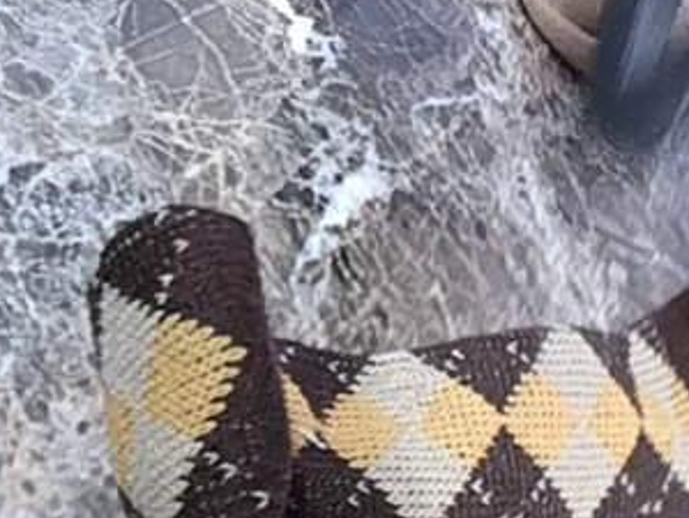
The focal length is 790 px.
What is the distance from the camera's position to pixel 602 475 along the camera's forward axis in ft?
0.42

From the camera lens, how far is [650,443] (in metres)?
0.13

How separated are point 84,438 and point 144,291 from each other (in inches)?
1.20

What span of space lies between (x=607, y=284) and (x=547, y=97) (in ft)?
0.17

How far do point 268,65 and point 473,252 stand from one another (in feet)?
0.19

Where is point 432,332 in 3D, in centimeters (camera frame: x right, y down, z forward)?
(1.6, 1.3, 14.0)

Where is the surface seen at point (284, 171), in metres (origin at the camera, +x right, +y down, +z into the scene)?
(-0.011, -0.017, 0.148)

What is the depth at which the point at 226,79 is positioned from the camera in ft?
0.51

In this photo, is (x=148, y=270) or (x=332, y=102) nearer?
(x=148, y=270)

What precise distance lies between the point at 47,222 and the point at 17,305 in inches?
0.66

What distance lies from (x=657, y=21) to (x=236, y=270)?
8.8cm

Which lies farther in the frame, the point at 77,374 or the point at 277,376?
the point at 77,374

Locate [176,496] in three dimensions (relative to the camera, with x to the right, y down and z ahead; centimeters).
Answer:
(-1.8, 2.6, 8.4)

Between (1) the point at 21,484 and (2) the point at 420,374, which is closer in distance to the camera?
(1) the point at 21,484

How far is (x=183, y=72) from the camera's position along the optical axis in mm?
153

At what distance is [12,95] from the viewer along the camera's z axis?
0.448 ft

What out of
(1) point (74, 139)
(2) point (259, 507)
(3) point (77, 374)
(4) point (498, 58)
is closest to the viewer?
(2) point (259, 507)

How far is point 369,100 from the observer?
166mm

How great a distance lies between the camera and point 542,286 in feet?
0.51

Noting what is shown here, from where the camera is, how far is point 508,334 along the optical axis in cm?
13.8

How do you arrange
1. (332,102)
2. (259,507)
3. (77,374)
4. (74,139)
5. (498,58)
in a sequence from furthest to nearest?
1. (498,58)
2. (332,102)
3. (74,139)
4. (77,374)
5. (259,507)

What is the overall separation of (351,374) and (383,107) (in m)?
0.07

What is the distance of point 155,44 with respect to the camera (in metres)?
0.15
